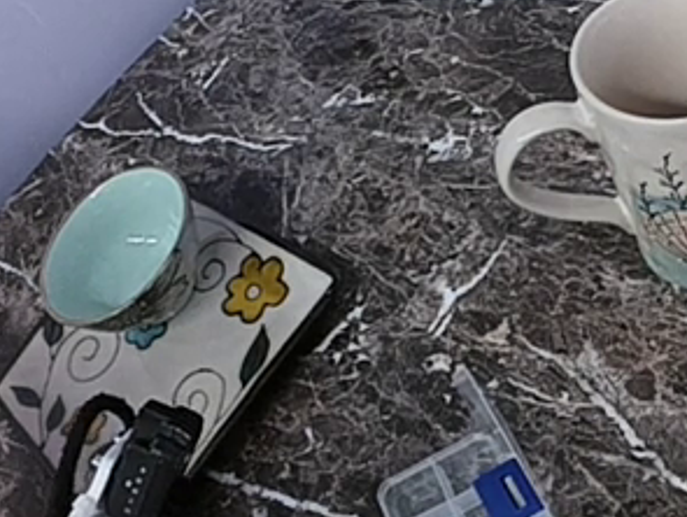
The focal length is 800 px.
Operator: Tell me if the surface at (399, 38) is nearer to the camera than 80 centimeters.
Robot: yep
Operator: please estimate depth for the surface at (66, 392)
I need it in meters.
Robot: Maybe 0.528 meters.
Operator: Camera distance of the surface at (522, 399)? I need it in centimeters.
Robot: About 39.5 centimeters.
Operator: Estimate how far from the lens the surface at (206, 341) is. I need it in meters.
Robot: It's roughly 0.500 meters from the lens.
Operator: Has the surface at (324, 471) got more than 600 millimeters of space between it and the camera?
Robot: nope
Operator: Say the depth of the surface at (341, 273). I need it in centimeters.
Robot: Estimated at 49.6 centimeters.
